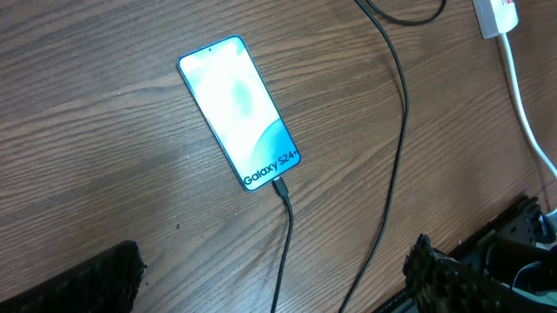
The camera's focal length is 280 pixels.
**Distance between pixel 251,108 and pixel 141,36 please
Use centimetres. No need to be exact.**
13 cm.

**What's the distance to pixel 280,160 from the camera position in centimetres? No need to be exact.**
32 cm.

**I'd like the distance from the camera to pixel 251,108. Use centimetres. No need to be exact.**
31 cm.

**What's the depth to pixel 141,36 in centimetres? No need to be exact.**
27 cm.

